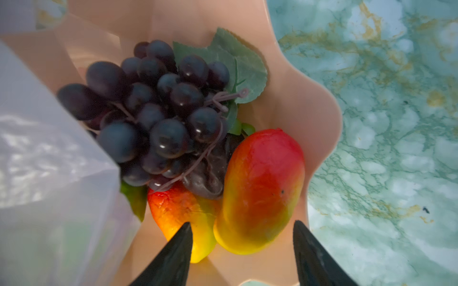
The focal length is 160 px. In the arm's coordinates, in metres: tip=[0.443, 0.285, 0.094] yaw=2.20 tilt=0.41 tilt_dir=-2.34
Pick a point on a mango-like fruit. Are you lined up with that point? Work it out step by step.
Mango-like fruit: pixel (266, 168)
Spot straight below the gripper: (239, 229)
Error right in the image ≈ 0.015 m
Error up in the image ≈ 0.036 m
Image right, in the arm's axes = (cos(yaw), sin(yaw)) = (cos(2.20), sin(2.20)) = (-0.589, 0.808)
Image up, in the arm's axes = (-sin(yaw), cos(yaw)) = (-0.808, -0.589)
Move = error right × image right + error up × image up = 0.015 × (-0.589, 0.808) + 0.036 × (-0.808, -0.589) = (-0.038, -0.009) m
New position = tip + move = (0.443, 0.285) + (-0.038, -0.009) = (0.405, 0.276) m
Length of the move = √((-0.038)² + (-0.009)²) = 0.039 m
Lined up (within 0.02 m)? 0.039 ≥ 0.02, so no
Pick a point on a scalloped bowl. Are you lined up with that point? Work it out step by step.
Scalloped bowl: pixel (102, 27)
Spot straight below the gripper: (239, 229)
Error right in the image ≈ -0.108 m
Error up in the image ≈ 0.130 m
Image right, in the arm's axes = (cos(yaw), sin(yaw)) = (cos(2.20), sin(2.20)) = (-0.589, 0.808)
Image up, in the arm's axes = (-sin(yaw), cos(yaw)) = (-0.808, -0.589)
Move = error right × image right + error up × image up = -0.108 × (-0.589, 0.808) + 0.130 × (-0.808, -0.589) = (-0.041, -0.164) m
New position = tip + move = (0.443, 0.285) + (-0.041, -0.164) = (0.402, 0.121) m
Length of the move = √((-0.041)² + (-0.164)²) = 0.169 m
Lined up (within 0.02 m)? 0.169 ≥ 0.02, so no
